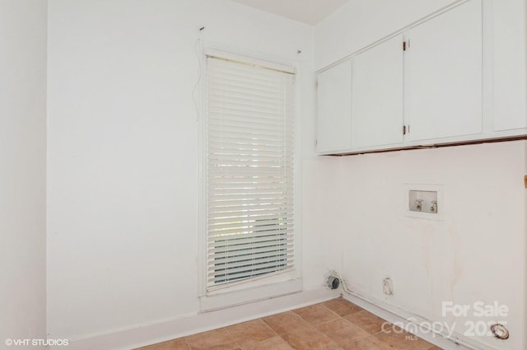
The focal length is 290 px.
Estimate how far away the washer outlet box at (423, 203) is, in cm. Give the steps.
Endpoints: (408, 201), (437, 201)
True size ≈ 22.4 cm
Apparent size = 437 - 408 = 29 px
Depth = focal length · true size / apparent size = 290 · 22.4 / 29 = 224.0 cm
